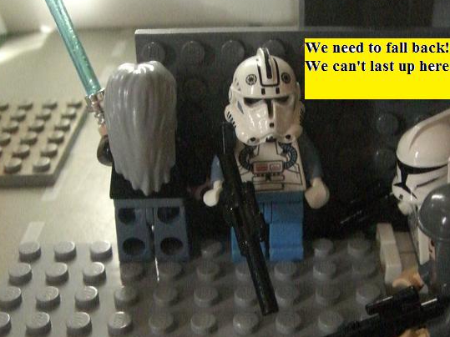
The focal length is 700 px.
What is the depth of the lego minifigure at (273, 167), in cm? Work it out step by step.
Edges: (259, 48), (298, 259)
True size ≈ 4.4 cm
Size in pixels = √((298 - 259)² + (259 - 48)²) = 215 px
Depth = focal length × true size / size in pixels = 700 × 4.4 / 215 = 14.3 cm
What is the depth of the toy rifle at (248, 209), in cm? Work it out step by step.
Edges: (222, 126), (276, 312)
True size ≈ 3.7 cm
Size in pixels = √((276 - 222)² + (312 - 126)²) = 194 px
Depth = focal length × true size / size in pixels = 700 × 3.7 / 194 = 13.4 cm
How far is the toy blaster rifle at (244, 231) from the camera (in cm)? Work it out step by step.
Edges: (221, 125), (277, 312)
True size ≈ 3.7 cm
Size in pixels = √((277 - 221)² + (312 - 125)²) = 195 px
Depth = focal length × true size / size in pixels = 700 × 3.7 / 195 = 13.3 cm
